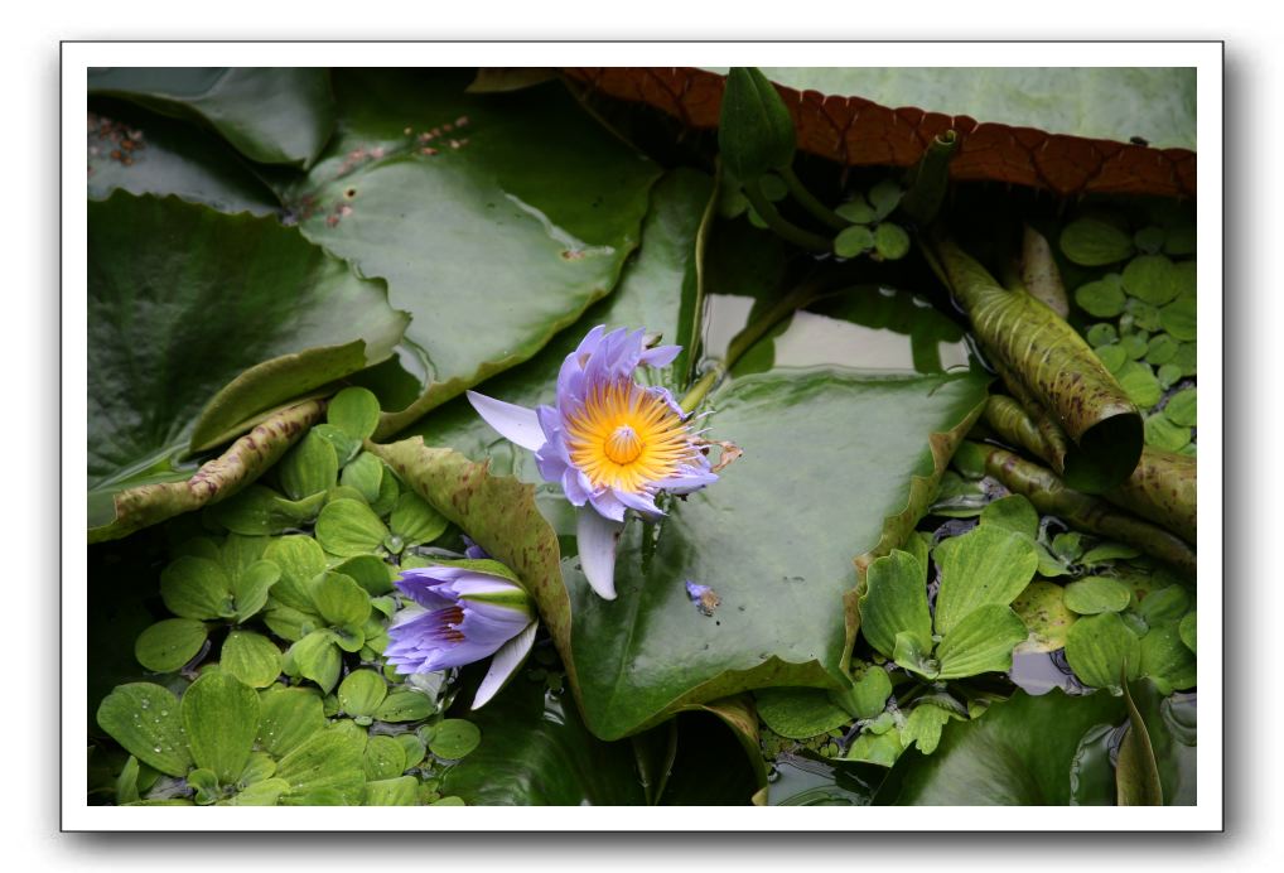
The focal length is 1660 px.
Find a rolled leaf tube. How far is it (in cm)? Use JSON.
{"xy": [1052, 372], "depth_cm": 89.3}
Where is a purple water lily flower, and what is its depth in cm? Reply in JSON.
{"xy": [607, 440], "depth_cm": 84.3}
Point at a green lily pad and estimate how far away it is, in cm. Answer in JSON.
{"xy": [739, 529], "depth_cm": 87.1}
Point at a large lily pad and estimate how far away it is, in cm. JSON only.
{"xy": [973, 107], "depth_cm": 92.9}
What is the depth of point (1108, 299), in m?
0.986
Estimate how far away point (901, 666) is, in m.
0.854
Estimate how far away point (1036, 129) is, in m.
0.929
